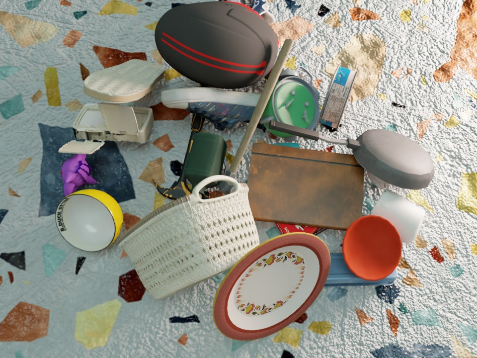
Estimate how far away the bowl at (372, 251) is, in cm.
86.5
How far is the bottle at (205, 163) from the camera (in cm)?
89.7
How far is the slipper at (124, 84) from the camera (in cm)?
92.2
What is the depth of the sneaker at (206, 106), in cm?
95.0
